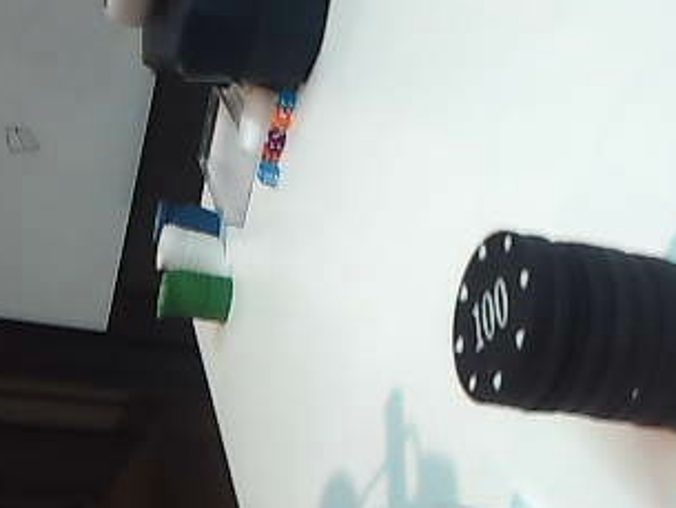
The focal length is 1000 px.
The z-distance from the camera to pixel (109,83) is 2.41 m.
The picture puts pixel (397,289) at a depth of 0.43 m.
Pixel (52,47) has a depth from the camera of 2.38 m.
Between pixel (114,169) and pixel (575,83), the greater distance from the camera belongs to pixel (114,169).
Seen from the camera, of pixel (131,183) and pixel (435,125) the further one is pixel (131,183).
The real-world distance between pixel (52,47) and pixel (109,83) is approximately 0.15 m.
